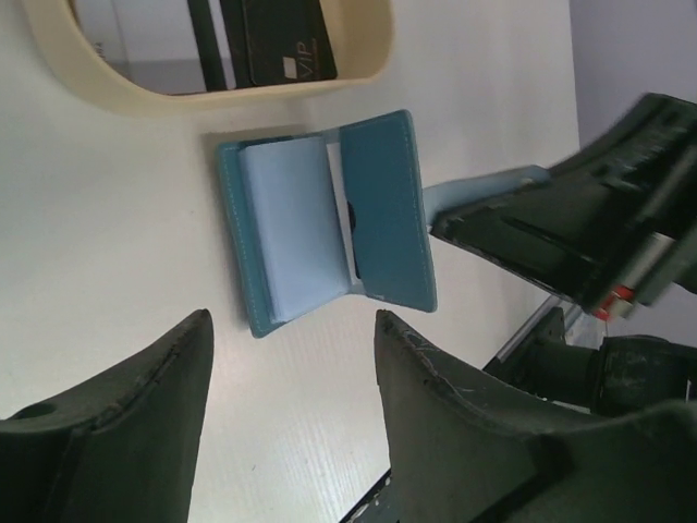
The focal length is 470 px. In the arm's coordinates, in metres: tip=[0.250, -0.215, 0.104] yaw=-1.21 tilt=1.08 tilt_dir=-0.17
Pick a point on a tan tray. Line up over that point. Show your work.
Tan tray: at (361, 24)
Going straight down, the gripper lands at: (150, 299)
Gap right in the picture ≈ 0.119 m
Gap up in the picture ≈ 0.158 m
Picture right, in the arm's axes = (cos(yaw), sin(yaw)) = (cos(-1.21), sin(-1.21)) = (0.353, -0.936)
Picture up, in the arm's axes = (-sin(yaw), cos(yaw)) = (0.936, 0.353)
Move = gap right × picture right + gap up × picture up = 0.119 × (0.353, -0.936) + 0.158 × (0.936, 0.353) = (0.190, -0.056) m
Target = tip + move = (0.250, -0.215) + (0.190, -0.056) = (0.440, -0.271) m
Length of the move = √(0.190² + (-0.056)²) = 0.198 m
Lined up already (within 0.02 m)? 0.198 ≥ 0.02, so no
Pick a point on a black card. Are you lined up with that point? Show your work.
Black card: at (290, 53)
Going straight down, the gripper lands at: (150, 299)
Gap right in the picture ≈ 0.077 m
Gap up in the picture ≈ 0.134 m
Picture right, in the arm's axes = (cos(yaw), sin(yaw)) = (cos(-1.21), sin(-1.21)) = (0.353, -0.936)
Picture up, in the arm's axes = (-sin(yaw), cos(yaw)) = (0.936, 0.353)
Move = gap right × picture right + gap up × picture up = 0.077 × (0.353, -0.936) + 0.134 × (0.936, 0.353) = (0.153, -0.025) m
Target = tip + move = (0.250, -0.215) + (0.153, -0.025) = (0.403, -0.240) m
Length of the move = √(0.153² + (-0.025)²) = 0.155 m
Lined up (within 0.02 m)? 0.155 ≥ 0.02, so no
